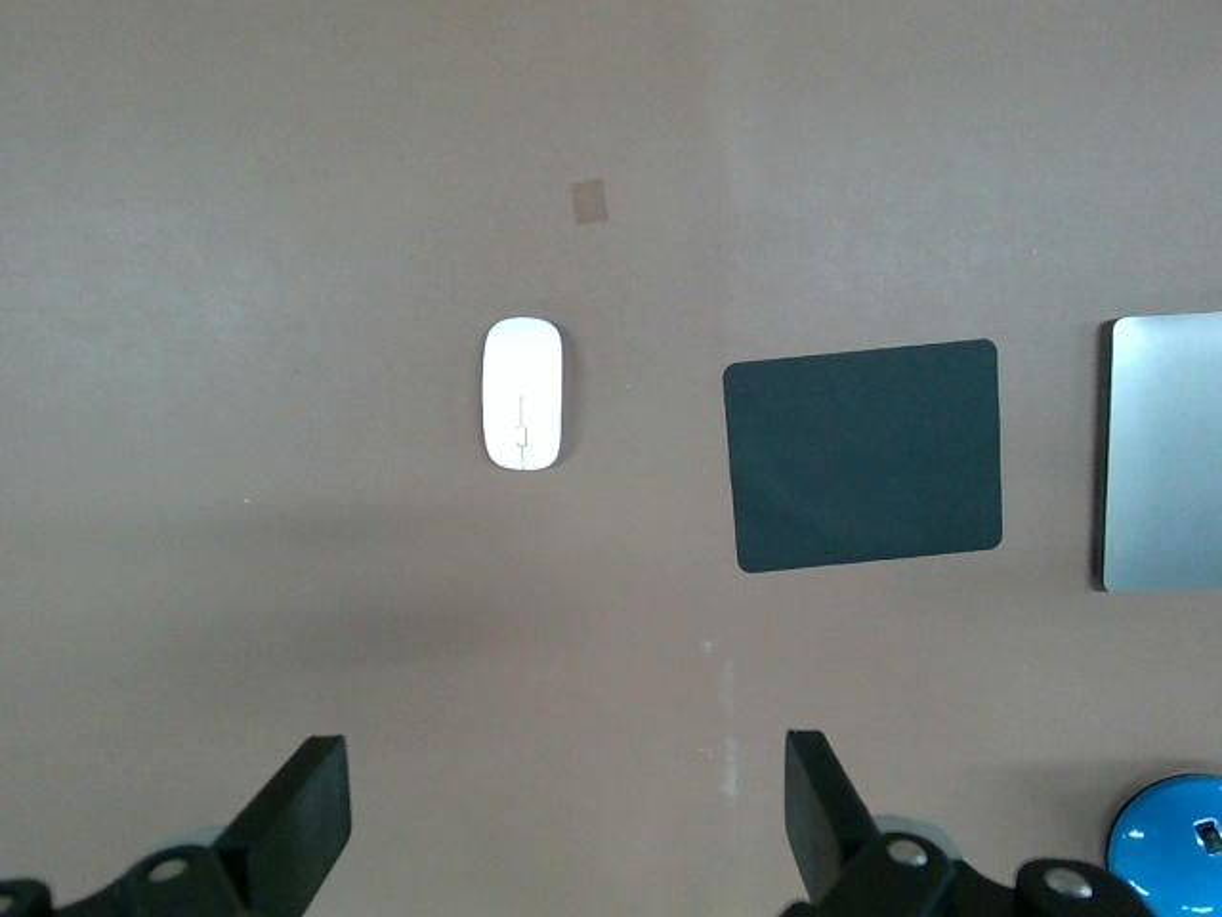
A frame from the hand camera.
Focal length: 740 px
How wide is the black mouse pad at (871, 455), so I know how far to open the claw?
20.7 cm
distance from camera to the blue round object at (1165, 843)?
60.1 cm
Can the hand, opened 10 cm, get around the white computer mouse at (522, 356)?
yes
